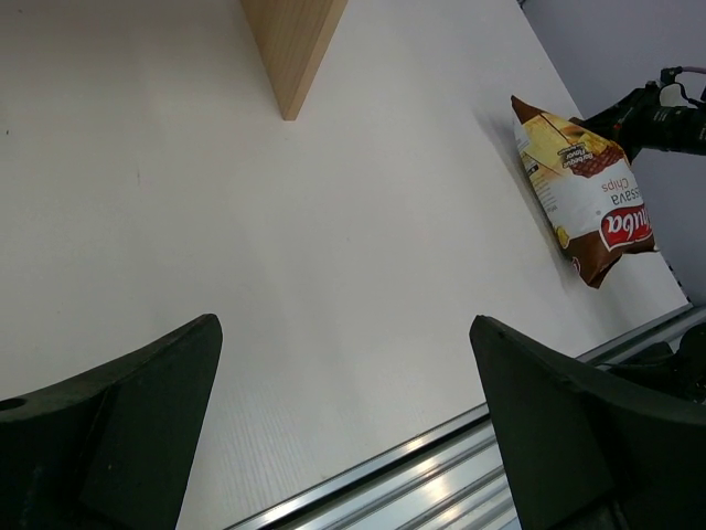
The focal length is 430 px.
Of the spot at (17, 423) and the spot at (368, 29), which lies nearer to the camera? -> The spot at (17, 423)
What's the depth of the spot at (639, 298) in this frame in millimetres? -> 652 mm
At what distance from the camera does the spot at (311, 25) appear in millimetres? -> 410 mm
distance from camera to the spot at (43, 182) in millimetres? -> 370 mm
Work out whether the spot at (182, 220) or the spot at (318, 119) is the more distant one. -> The spot at (318, 119)
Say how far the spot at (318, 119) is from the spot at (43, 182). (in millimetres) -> 294 mm
